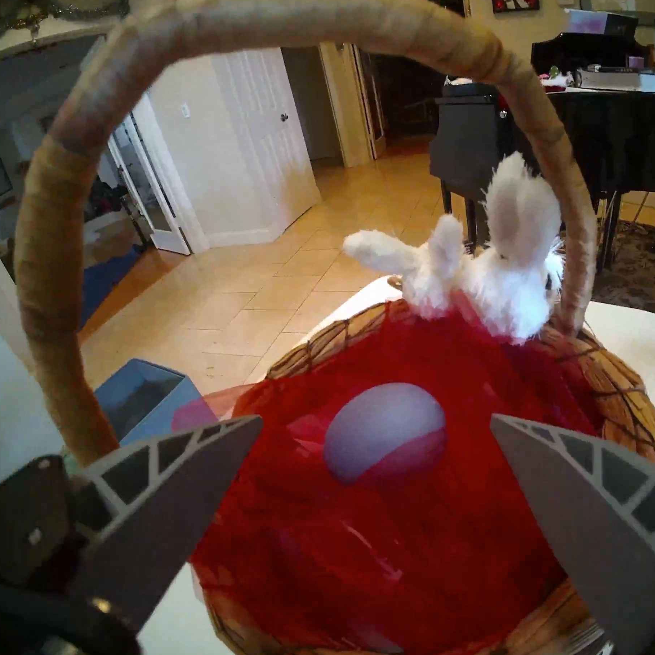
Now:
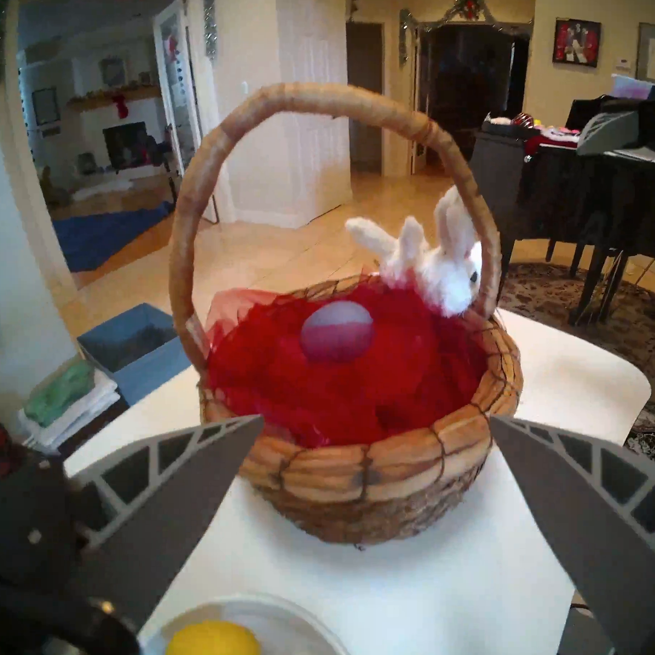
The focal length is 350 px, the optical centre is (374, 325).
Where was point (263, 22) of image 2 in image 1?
hidden
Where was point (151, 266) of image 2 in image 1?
[134, 315]
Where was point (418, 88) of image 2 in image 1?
[361, 72]
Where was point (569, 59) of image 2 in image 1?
[510, 7]
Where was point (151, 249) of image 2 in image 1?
[130, 297]
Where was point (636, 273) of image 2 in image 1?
[630, 210]
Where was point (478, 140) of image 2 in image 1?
[441, 107]
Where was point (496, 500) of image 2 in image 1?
hidden
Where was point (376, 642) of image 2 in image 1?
out of view
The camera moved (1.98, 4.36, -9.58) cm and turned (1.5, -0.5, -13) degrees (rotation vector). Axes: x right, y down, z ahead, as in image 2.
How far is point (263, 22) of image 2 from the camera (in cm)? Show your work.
In image 1: hidden, so can't triangulate
Depth: about 224.2 cm
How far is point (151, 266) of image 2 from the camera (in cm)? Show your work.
In image 1: (134, 315)
Lens distortion: too large to triangulate
Depth: about 251.3 cm
